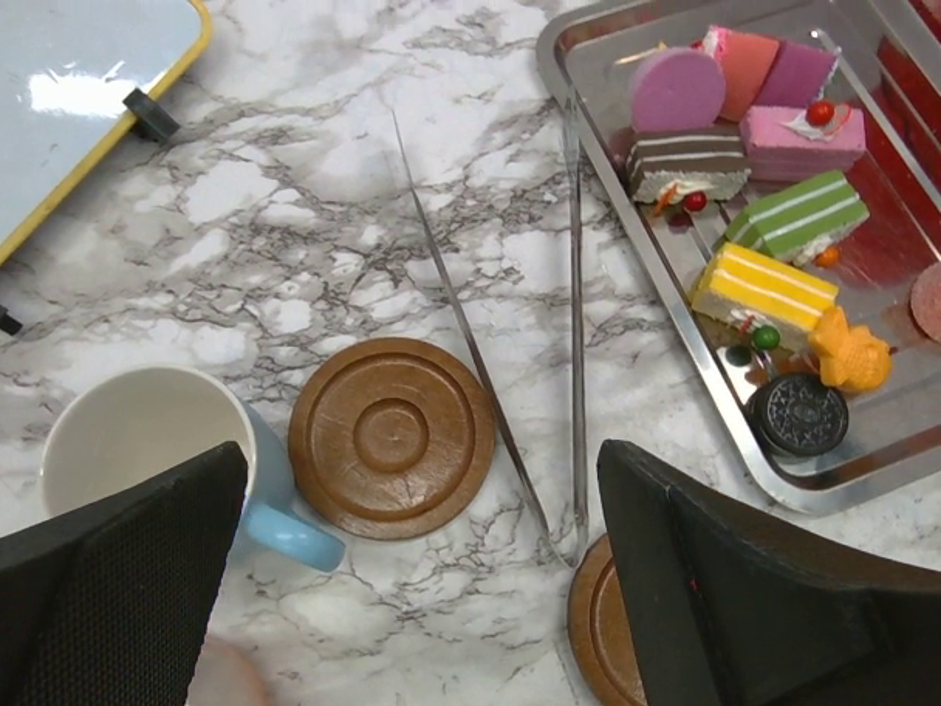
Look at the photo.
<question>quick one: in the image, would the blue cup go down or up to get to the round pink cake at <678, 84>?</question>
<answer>up</answer>
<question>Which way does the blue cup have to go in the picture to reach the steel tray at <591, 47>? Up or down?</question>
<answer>up</answer>
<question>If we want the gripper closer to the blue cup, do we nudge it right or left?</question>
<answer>left</answer>
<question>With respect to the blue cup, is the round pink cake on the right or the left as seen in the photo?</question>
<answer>right</answer>
